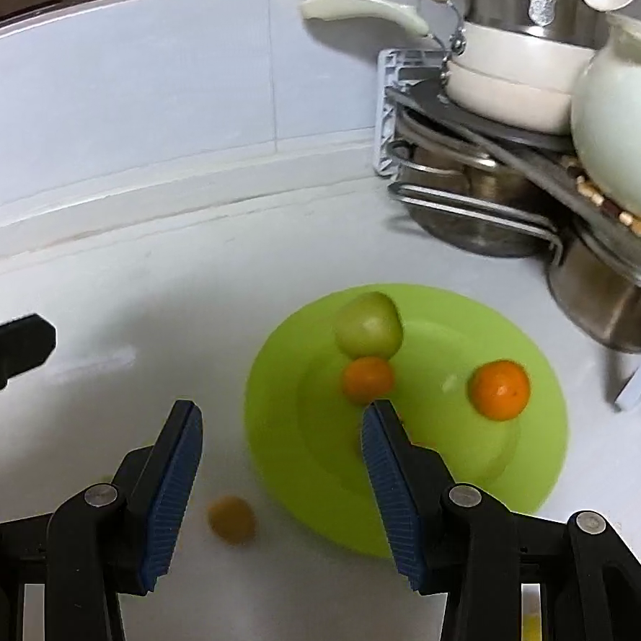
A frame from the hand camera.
In a left-right flipped copy of this picture, which side would the green fruit located at 369,327 be on relative to the small orange fruit located at 497,386, right or left?
A: left B: right
B
If crop_x is updated from the small orange fruit located at 497,386's center x to the green fruit located at 369,327's center x, does the crop move toward the left or right?
A: left B: right
A
